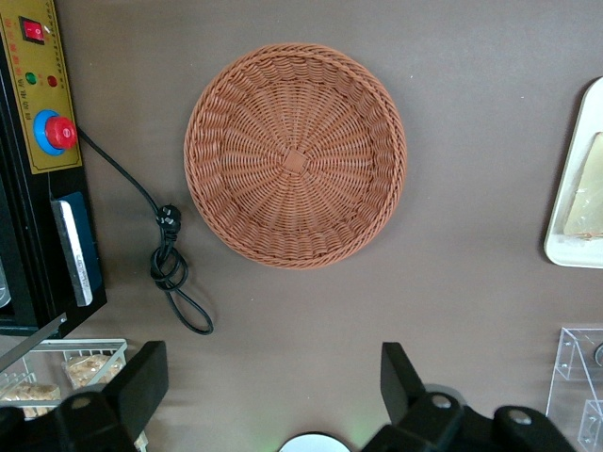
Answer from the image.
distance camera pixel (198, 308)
597 millimetres

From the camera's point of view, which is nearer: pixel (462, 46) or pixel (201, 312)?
pixel (462, 46)

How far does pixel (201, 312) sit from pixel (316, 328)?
191 millimetres

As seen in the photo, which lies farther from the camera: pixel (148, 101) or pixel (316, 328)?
pixel (316, 328)

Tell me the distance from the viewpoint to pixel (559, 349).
588 millimetres

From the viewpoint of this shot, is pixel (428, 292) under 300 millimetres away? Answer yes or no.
no

